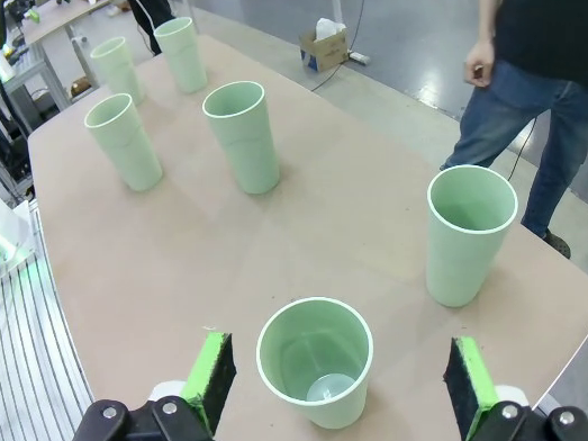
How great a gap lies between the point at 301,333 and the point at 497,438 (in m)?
0.280

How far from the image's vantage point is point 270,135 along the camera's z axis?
574mm

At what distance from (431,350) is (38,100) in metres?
3.222

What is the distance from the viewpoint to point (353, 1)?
3319 millimetres

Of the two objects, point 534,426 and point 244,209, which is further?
point 244,209

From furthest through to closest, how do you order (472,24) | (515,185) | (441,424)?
(472,24) > (515,185) > (441,424)

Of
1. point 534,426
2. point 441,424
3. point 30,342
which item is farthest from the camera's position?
point 30,342

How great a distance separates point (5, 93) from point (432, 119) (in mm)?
2423

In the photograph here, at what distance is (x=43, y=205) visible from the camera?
29.26 inches

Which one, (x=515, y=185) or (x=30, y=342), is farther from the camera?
(x=515, y=185)

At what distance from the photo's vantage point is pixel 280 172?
659 millimetres

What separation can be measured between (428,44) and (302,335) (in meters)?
2.807

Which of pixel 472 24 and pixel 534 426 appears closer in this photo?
pixel 534 426

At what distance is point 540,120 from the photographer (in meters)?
1.940

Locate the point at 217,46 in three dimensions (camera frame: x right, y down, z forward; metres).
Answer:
(-0.217, -0.483, 1.041)

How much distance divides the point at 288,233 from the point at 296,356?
0.241 meters

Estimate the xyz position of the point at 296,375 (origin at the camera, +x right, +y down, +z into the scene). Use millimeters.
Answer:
(1, 151, 375)

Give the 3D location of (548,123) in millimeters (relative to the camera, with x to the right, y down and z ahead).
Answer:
(1425, -553, 1913)

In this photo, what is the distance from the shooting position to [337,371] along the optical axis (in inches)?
16.01

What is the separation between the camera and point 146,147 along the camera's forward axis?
65.5cm

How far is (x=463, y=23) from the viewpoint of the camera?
2771mm

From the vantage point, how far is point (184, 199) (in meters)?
0.664

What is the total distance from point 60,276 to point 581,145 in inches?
50.83
